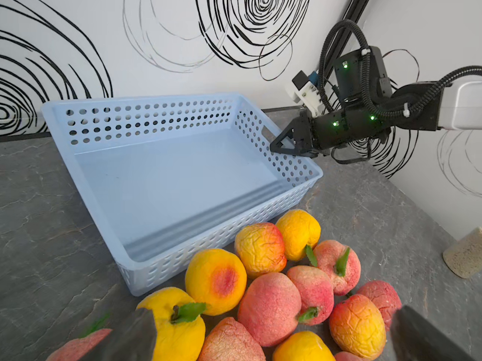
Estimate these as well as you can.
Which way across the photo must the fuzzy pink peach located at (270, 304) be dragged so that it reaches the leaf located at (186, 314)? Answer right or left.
left
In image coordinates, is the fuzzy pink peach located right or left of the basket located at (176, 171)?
right
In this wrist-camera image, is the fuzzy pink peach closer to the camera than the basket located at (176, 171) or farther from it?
closer
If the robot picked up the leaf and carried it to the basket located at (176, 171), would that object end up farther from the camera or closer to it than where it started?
farther
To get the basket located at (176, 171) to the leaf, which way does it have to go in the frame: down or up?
down
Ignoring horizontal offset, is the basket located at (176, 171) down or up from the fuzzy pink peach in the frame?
up
